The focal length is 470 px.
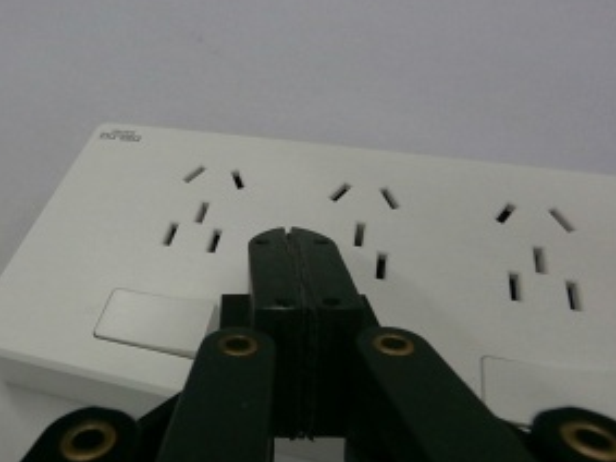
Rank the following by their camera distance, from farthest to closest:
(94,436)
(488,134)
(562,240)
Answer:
1. (488,134)
2. (562,240)
3. (94,436)

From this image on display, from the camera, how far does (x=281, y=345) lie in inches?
2.98

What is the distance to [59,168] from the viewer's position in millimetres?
175

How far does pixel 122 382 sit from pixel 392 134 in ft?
0.44

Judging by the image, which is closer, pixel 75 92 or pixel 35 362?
pixel 35 362

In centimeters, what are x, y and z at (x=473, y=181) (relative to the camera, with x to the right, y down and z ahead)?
(4.6, -1.4, 14.0)

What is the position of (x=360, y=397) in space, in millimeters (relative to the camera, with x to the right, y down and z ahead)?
(7, 25, 71)

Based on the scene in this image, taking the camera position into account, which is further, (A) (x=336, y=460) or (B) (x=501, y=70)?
(B) (x=501, y=70)

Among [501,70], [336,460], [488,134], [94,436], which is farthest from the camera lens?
[501,70]

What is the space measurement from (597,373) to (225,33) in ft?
0.69

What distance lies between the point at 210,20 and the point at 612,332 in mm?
221

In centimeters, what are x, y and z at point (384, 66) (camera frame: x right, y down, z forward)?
(3.3, -7.3, 21.8)

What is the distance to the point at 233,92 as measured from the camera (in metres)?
0.21

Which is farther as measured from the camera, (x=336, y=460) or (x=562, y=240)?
(x=562, y=240)

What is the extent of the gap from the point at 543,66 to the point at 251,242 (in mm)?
174

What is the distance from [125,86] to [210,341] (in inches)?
6.96

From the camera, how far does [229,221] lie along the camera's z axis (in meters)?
0.13

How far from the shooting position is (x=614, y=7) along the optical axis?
0.25 meters

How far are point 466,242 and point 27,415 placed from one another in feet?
0.41

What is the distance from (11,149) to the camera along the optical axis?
182mm

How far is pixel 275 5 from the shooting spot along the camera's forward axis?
0.833ft

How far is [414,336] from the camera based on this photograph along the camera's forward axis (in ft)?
0.24

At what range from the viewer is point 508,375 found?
0.343 feet
